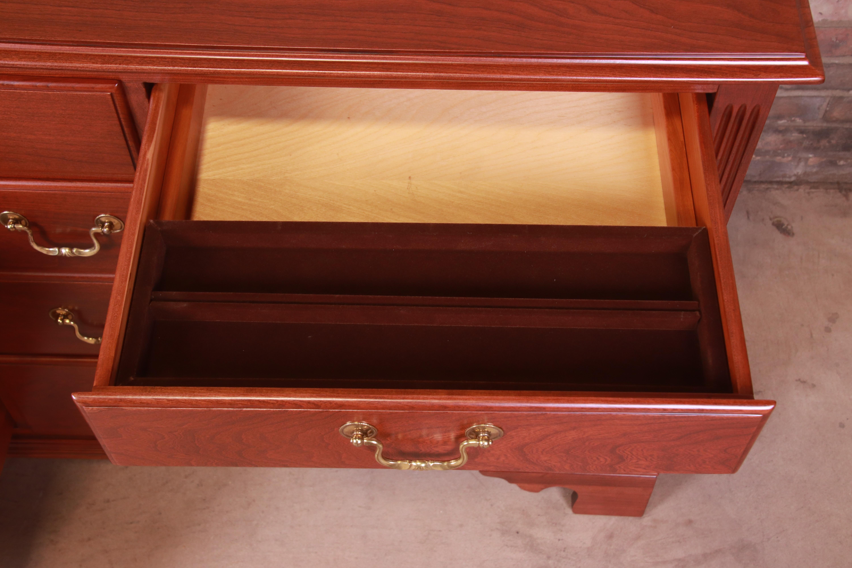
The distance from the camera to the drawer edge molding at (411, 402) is seventy-three centimetres.
